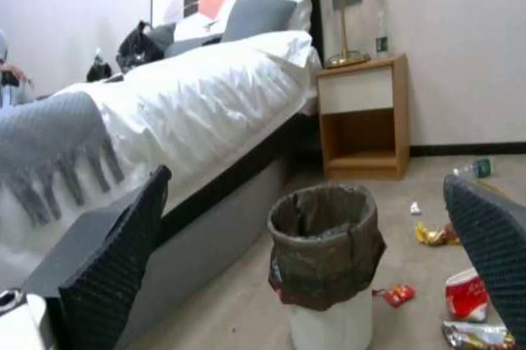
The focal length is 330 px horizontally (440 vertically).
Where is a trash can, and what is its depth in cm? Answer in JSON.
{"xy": [329, 247], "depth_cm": 62.8}
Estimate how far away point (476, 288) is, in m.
0.763
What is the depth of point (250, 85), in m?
1.234
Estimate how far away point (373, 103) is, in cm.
153.2
